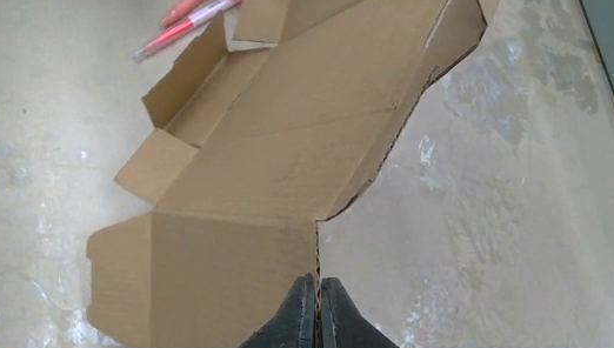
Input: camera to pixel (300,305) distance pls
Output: Around 4.5 in
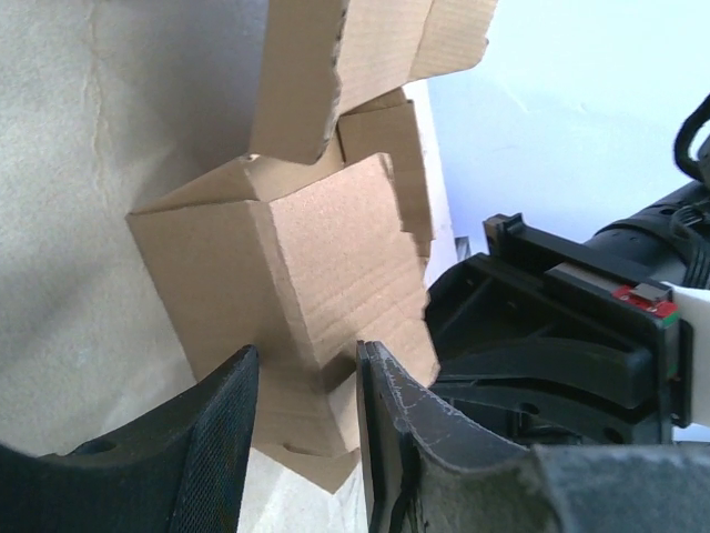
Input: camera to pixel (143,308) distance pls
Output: Around 6.0 in
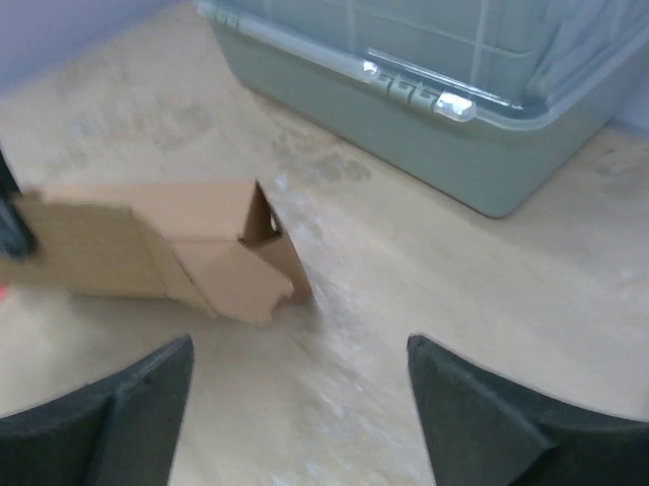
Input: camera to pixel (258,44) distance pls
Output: Around 17.4 in
